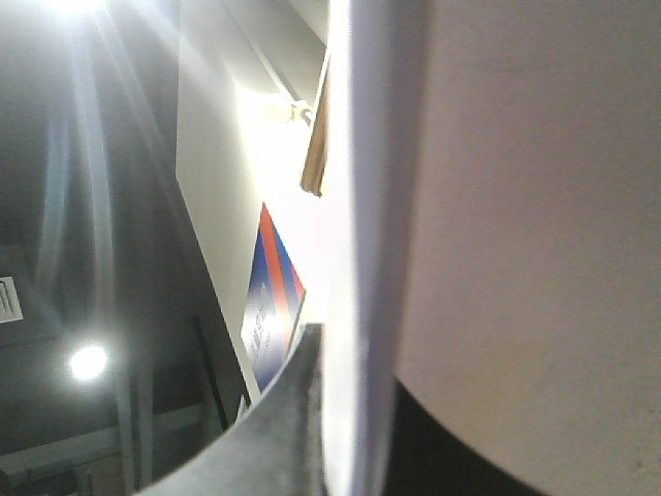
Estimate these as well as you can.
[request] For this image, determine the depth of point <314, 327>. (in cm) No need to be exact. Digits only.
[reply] 12
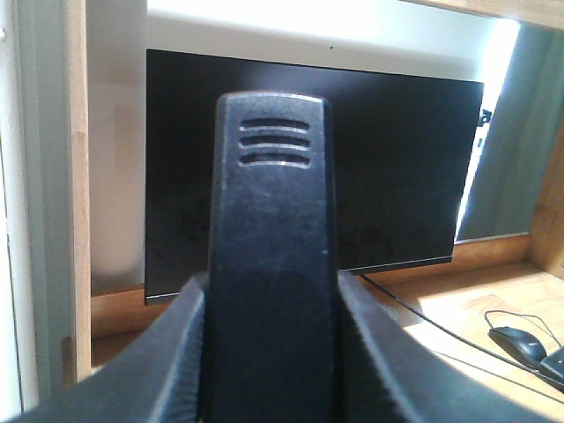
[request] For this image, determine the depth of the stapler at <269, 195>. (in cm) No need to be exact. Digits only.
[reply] 10
